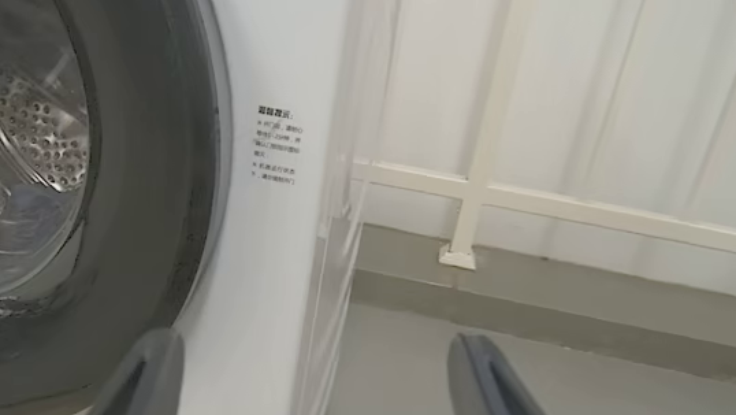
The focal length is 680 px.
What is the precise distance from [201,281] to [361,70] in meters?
0.174

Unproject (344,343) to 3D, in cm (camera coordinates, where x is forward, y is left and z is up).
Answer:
(100.0, 3.6, -20.4)

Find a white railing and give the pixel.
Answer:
(733, 241)

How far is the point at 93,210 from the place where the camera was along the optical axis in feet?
1.300

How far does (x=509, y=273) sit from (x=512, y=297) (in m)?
0.085

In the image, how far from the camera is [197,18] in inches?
13.75

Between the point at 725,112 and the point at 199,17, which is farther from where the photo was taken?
the point at 725,112

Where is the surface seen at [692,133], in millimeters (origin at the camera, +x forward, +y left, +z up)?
(1150, -522, 118)

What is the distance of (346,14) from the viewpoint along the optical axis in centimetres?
37.5

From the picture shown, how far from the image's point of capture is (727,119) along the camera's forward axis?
3.664 ft

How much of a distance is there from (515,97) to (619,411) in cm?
51.2

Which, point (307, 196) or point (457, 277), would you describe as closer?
point (307, 196)

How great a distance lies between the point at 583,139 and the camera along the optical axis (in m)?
1.165

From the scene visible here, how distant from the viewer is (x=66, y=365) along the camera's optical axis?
1.340ft

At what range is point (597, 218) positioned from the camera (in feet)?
3.761

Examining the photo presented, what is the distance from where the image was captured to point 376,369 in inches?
37.74

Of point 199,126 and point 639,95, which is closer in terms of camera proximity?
point 199,126

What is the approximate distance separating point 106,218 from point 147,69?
98 millimetres
